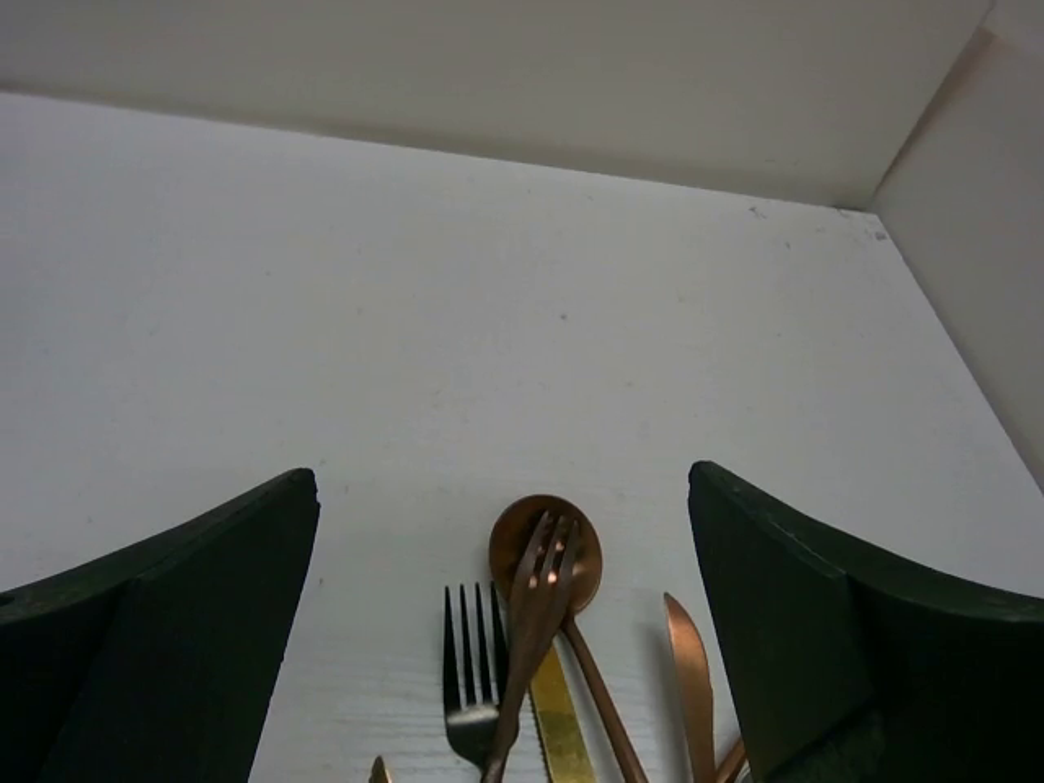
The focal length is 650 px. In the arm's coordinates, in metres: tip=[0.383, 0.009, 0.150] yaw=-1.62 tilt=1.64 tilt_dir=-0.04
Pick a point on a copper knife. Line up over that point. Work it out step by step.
Copper knife: at (689, 669)
Going straight down, the gripper lands at: (468, 681)
Offset right in the picture ≈ 0.086 m
Offset up in the picture ≈ 0.006 m
Picture right, in the arm's axes = (cos(yaw), sin(yaw)) = (cos(-1.62), sin(-1.62)) = (-0.049, -0.999)
Picture up, in the arm's axes = (-sin(yaw), cos(yaw)) = (0.999, -0.049)
Move = offset right × picture right + offset up × picture up = 0.086 × (-0.049, -0.999) + 0.006 × (0.999, -0.049) = (0.002, -0.086) m
Target = tip + move = (0.383, 0.009) + (0.002, -0.086) = (0.385, -0.077) m
Distance to move = √(0.002² + (-0.086)²) = 0.086 m
Lined up before the move (within 0.02 m)? 0.086 ≥ 0.02, so no
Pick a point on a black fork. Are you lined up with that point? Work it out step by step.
Black fork: at (470, 669)
Going straight down, the gripper lands at: (468, 681)
Offset right in the picture ≈ 0.001 m
Offset up in the picture ≈ 0.004 m
Picture right, in the arm's axes = (cos(yaw), sin(yaw)) = (cos(-1.62), sin(-1.62)) = (-0.049, -0.999)
Picture up, in the arm's axes = (-sin(yaw), cos(yaw)) = (0.999, -0.049)
Move = offset right × picture right + offset up × picture up = 0.001 × (-0.049, -0.999) + 0.004 × (0.999, -0.049) = (0.004, -0.001) m
Target = tip + move = (0.383, 0.009) + (0.004, -0.001) = (0.387, 0.008) m
Distance to move = √(0.004² + (-0.001)²) = 0.004 m
Lined up (within 0.02 m)? 0.004 < 0.02, so yes
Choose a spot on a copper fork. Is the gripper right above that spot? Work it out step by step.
Copper fork: at (542, 606)
Going straight down, the gripper lands at: (468, 681)
Offset right in the picture ≈ 0.027 m
Offset up in the picture ≈ 0.026 m
Picture right, in the arm's axes = (cos(yaw), sin(yaw)) = (cos(-1.62), sin(-1.62)) = (-0.049, -0.999)
Picture up, in the arm's axes = (-sin(yaw), cos(yaw)) = (0.999, -0.049)
Move = offset right × picture right + offset up × picture up = 0.027 × (-0.049, -0.999) + 0.026 × (0.999, -0.049) = (0.025, -0.028) m
Target = tip + move = (0.383, 0.009) + (0.025, -0.028) = (0.408, -0.019) m
Distance to move = √(0.025² + (-0.028)²) = 0.038 m
Lined up (within 0.02 m)? 0.038 ≥ 0.02, so no
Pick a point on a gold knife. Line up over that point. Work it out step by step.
Gold knife: at (558, 718)
Going straight down, the gripper lands at: (468, 681)
Offset right in the picture ≈ 0.034 m
Offset up in the picture ≈ -0.011 m
Picture right, in the arm's axes = (cos(yaw), sin(yaw)) = (cos(-1.62), sin(-1.62)) = (-0.049, -0.999)
Picture up, in the arm's axes = (-sin(yaw), cos(yaw)) = (0.999, -0.049)
Move = offset right × picture right + offset up × picture up = 0.034 × (-0.049, -0.999) + (-0.011) × (0.999, -0.049) = (-0.013, -0.033) m
Target = tip + move = (0.383, 0.009) + (-0.013, -0.033) = (0.370, -0.024) m
Distance to move = √((-0.013)² + (-0.033)²) = 0.035 m
Lined up before the move (within 0.02 m)? 0.035 ≥ 0.02, so no
